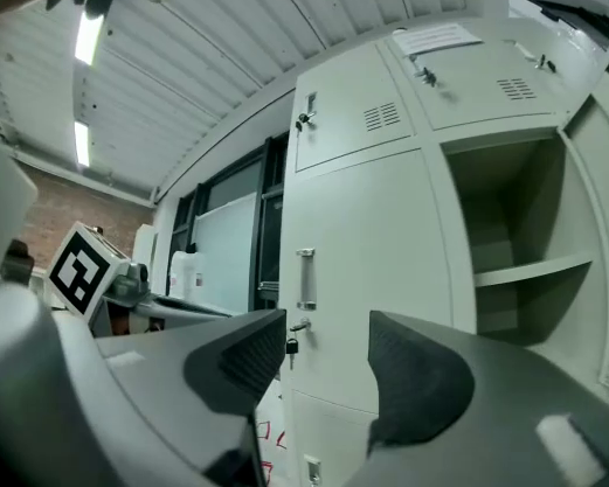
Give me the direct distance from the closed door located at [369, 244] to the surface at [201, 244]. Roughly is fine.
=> 8 feet.
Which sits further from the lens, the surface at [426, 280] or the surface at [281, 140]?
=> The surface at [281, 140].
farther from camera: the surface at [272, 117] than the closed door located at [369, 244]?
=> Yes.
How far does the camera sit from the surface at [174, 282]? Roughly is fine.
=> 4 feet.
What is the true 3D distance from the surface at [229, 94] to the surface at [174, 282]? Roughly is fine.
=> 6 feet.
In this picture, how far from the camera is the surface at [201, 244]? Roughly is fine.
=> 8 feet.
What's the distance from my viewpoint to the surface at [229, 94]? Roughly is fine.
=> 5 feet.
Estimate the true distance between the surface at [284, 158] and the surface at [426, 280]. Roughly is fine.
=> 6 feet.
